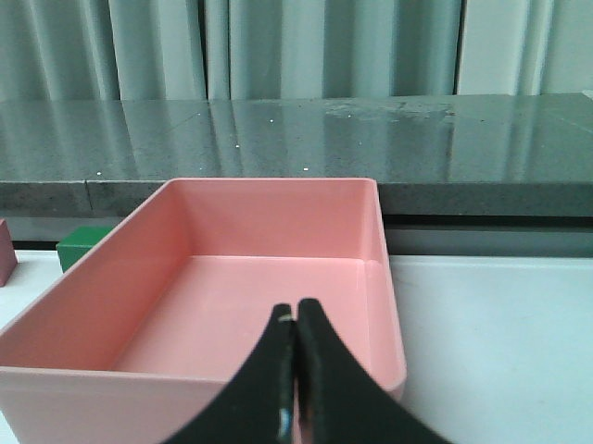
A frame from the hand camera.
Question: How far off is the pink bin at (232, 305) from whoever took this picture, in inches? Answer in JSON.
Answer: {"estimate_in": 18.1}

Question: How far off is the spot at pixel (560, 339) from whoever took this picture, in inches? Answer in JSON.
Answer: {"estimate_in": 16.0}

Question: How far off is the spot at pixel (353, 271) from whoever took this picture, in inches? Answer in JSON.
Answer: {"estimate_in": 20.3}

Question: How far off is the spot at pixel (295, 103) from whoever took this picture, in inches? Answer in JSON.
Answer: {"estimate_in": 40.4}

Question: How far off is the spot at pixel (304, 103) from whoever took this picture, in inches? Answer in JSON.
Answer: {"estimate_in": 40.4}

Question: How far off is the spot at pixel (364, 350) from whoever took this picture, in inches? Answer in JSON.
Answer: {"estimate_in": 15.5}

